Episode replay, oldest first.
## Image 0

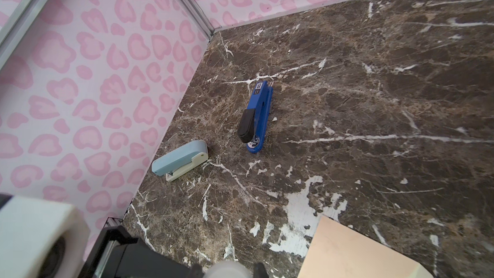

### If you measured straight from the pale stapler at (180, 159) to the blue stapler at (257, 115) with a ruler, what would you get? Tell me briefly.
About 20.9 cm.

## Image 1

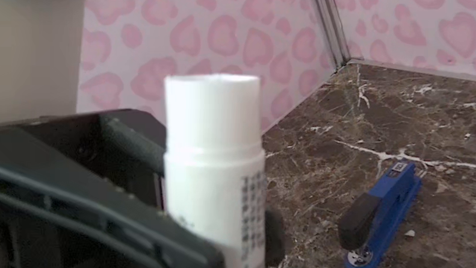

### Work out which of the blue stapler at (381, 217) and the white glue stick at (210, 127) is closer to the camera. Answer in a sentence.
It's the white glue stick.

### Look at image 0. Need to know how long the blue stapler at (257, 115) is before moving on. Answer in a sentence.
It measures roughly 14.5 cm.

